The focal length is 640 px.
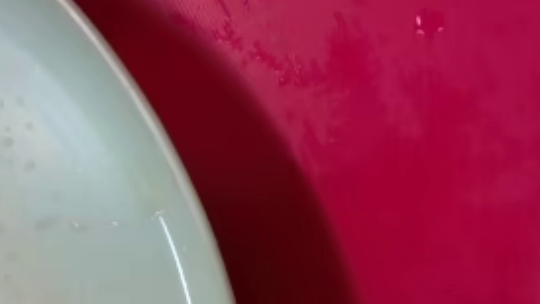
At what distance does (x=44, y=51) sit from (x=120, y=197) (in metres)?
0.03

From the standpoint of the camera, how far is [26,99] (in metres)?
0.10

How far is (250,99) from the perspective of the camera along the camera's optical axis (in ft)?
0.32

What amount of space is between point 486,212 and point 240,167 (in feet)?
0.12

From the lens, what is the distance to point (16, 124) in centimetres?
10.2

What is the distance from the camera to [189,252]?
9.7 cm

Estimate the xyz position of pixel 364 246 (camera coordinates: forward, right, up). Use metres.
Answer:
(0.093, 0.014, -0.014)

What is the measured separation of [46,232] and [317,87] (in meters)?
0.05

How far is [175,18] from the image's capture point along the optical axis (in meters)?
0.10

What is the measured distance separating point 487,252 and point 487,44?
29 millimetres

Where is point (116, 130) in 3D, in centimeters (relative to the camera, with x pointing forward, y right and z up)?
(9.8, -2.4, 0.3)

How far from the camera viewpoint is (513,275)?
88 millimetres

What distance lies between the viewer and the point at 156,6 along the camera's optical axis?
0.324 ft

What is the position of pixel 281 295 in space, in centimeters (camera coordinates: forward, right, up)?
(9.6, 0.2, -2.2)

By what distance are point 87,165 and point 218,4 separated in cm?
3.2

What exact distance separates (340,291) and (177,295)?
2.5 cm

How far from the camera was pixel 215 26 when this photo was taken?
9.7 centimetres

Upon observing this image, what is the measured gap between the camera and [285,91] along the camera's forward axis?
0.10 meters
